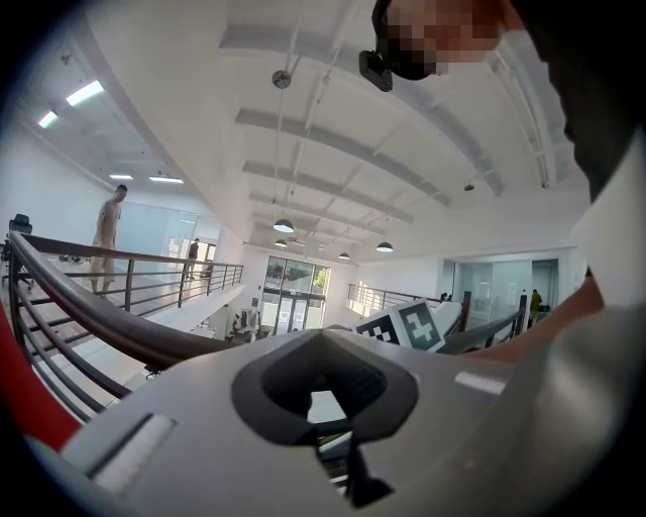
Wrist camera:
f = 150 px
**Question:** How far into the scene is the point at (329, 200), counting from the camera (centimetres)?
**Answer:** Around 468 cm.

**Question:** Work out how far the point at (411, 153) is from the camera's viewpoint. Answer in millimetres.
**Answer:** Around 2414 mm.

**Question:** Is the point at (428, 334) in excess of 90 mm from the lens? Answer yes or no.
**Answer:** Yes.

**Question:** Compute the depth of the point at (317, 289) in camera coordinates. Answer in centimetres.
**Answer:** Around 711 cm.

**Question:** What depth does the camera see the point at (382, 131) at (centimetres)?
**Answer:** Around 212 cm.

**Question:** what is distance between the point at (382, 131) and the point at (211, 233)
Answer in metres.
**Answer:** Around 5.20 m.

